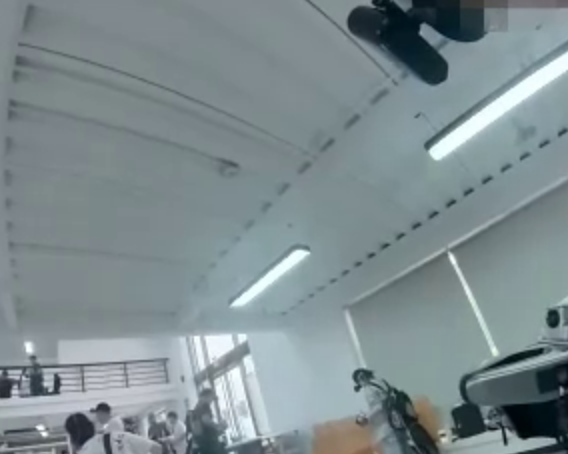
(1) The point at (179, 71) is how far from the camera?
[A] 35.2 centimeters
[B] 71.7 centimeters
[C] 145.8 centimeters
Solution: C
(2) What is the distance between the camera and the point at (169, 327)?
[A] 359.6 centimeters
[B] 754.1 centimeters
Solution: A
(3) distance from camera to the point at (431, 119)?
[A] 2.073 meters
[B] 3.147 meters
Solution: A
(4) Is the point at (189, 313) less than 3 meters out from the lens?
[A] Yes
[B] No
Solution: B
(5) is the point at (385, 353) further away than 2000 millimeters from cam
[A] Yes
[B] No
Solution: A
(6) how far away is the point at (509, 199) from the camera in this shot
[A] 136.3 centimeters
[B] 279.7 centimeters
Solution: B
